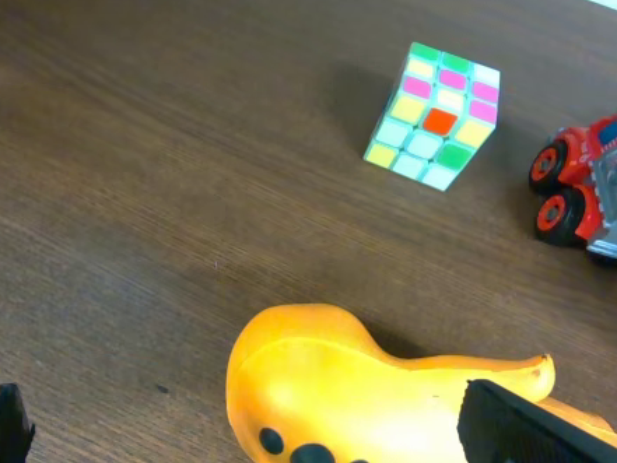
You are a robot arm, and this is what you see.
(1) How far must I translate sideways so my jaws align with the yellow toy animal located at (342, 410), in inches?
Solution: right by 1.2 in
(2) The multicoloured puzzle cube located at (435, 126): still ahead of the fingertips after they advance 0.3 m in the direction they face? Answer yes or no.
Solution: no
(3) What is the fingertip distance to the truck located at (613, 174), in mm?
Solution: 250 mm
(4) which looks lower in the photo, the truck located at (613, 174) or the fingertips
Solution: the fingertips
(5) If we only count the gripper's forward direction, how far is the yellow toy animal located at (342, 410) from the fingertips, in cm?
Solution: 3.8 cm
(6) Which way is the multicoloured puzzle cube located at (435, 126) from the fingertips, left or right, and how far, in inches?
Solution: right by 4.1 in
